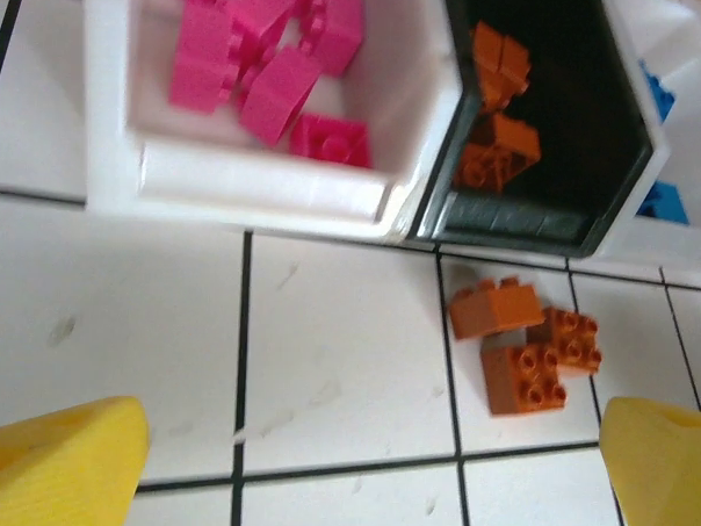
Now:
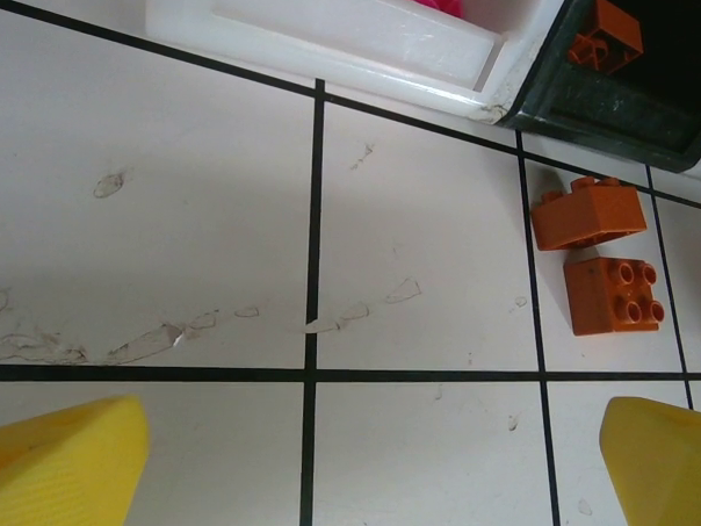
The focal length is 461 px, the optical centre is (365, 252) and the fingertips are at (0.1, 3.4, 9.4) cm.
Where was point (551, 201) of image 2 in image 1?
[462, 299]
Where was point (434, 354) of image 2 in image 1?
[354, 448]
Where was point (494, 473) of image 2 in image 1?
out of view
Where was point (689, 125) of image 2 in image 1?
[583, 221]
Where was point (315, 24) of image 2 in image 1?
[228, 192]
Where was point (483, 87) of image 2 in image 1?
[382, 219]
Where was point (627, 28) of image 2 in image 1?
[524, 138]
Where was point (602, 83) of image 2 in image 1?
[492, 200]
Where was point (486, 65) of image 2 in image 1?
[382, 202]
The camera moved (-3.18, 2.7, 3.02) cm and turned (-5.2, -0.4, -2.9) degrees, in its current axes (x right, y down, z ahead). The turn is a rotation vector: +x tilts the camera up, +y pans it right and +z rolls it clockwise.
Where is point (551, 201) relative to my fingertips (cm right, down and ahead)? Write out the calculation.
Match in image 1: (462, 299)
Lens distortion: small
Corrected for the turn = (462, 299) rotated by (5.2, 0.4, 2.9) degrees = (463, 262)
Disparity in x = 463 − 551 = -88 px
Pixels from centre = 463 − 365 = 98 px
Depth = (focal length × move right − pixels from centre × move ahead) / disparity = (461 × (-3.18) − 98 × 3.02) / (-88) = (-1465.98 − 295.96) / (-88) = -1761.94 / (-88) = 20.0 cm
Right of the camera = (x − centre x) × depth / focal length = (551 − 365) × 20.0 / 461 = 8.1 cm
Down from the camera = (y − centre y) × depth / focal length = (201 − 252) × 20.0 / 461 = -2.2 cm
Offset = (right, down, depth) − fingertips = (8.1, -2.2, 20.0) − (0.1, 3.4, 9.4) = (8.0, -5.6, 10.6) cm
Between the fingers? no
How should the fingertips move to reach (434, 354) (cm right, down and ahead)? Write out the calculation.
Match in image 1: (354, 448)
Lens distortion: small
Corrected for the turn = (354, 448) rotated by (5.2, 0.4, 2.9) degrees = (349, 400)
Disparity in x = 349 − 434 = -85 px
Pixels from centre = 349 − 365 = -16 px
Depth = (focal length × move right − pixels from centre × move ahead) / disparity = (461 × (-3.18) − (-16) × 3.02) / (-85) = (-1465.98 − (-48.32)) / (-85) = -1417.66 / (-85) = 16.7 cm
Right of the camera = (x − centre x) × depth / focal length = (434 − 365) × 16.7 / 461 = 2.5 cm
Down from the camera = (y − centre y) × depth / focal length = (354 − 252) × 16.7 / 461 = 3.7 cm
Offset = (right, down, depth) − fingertips = (2.5, 3.7, 16.7) − (0.1, 3.4, 9.4) = (2.4, 0.3, 7.3) cm
Between the fingers? no
